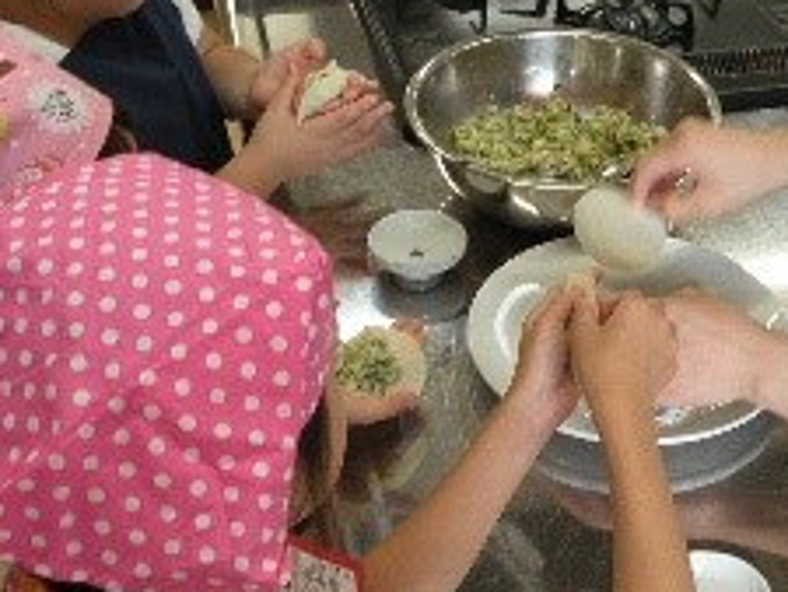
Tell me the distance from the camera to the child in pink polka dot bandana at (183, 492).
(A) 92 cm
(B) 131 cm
A
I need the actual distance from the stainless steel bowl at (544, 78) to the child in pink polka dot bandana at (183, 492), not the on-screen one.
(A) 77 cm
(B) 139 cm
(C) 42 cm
A
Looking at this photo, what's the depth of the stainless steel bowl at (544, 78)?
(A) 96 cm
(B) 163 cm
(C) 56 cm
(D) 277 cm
B
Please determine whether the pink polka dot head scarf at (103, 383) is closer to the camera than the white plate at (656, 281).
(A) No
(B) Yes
B
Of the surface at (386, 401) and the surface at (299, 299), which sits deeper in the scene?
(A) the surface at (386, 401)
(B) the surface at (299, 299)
A
